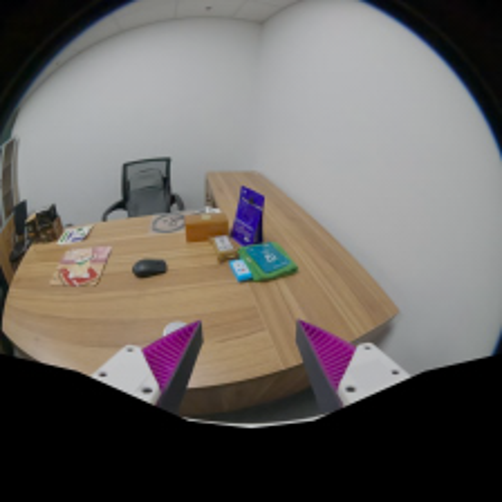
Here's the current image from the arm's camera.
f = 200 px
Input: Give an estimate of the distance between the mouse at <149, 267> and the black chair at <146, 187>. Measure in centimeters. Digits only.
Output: 99.0
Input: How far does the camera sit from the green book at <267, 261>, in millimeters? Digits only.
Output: 598
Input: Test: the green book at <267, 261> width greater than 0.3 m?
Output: no
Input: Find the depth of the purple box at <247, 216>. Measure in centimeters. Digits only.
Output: 65.9
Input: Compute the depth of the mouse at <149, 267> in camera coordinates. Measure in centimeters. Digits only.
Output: 51.6
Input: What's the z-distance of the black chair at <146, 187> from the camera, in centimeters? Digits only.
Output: 122.9
